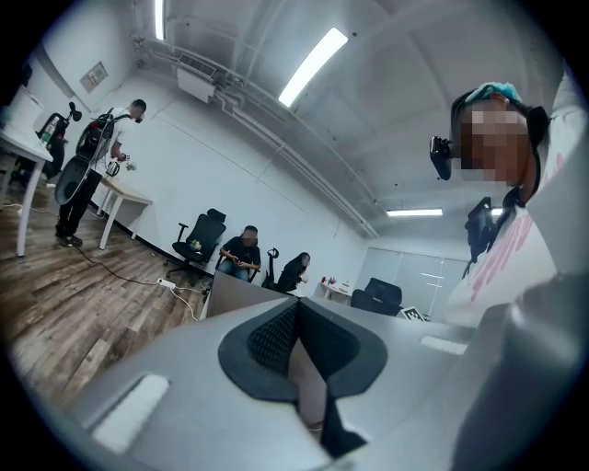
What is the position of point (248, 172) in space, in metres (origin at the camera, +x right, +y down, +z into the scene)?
(-0.952, -1.175, 2.584)

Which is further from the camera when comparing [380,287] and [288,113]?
[288,113]

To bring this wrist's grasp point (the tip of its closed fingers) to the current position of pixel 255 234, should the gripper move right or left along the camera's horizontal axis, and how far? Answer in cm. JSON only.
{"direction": "left", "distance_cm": 59.3}

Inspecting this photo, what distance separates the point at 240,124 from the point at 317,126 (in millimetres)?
1664

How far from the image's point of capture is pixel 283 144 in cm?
229.4

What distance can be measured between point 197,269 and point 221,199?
1.37m

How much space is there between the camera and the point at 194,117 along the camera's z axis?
1.91 m

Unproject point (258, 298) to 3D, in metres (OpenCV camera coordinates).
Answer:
(-0.201, 0.355, 0.671)

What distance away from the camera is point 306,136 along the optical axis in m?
2.78

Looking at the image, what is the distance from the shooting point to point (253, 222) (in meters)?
2.67

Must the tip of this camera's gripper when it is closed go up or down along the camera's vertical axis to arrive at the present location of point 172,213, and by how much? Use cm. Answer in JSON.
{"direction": "up", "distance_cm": 34.9}

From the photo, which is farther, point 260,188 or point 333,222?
point 333,222

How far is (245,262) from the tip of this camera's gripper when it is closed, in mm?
2015

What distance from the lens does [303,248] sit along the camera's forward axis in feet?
10.69

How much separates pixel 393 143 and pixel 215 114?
12.050 feet

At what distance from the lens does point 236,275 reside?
1781 mm

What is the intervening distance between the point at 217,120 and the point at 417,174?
14.691ft

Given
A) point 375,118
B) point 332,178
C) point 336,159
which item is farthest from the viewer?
point 332,178

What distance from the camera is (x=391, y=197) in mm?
3487

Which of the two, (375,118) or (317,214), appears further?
(317,214)

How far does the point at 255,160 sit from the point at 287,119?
108.0 cm

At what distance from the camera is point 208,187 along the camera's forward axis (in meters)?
2.21

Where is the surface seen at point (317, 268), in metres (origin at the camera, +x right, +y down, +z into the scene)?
(0.529, 0.958, 3.475)

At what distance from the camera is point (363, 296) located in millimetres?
1152

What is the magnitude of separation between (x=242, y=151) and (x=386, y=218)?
14.886 ft

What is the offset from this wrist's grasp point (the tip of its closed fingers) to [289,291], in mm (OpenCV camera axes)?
(-127, 972, 2133)

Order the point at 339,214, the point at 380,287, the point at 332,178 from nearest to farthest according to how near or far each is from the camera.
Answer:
1. the point at 380,287
2. the point at 332,178
3. the point at 339,214
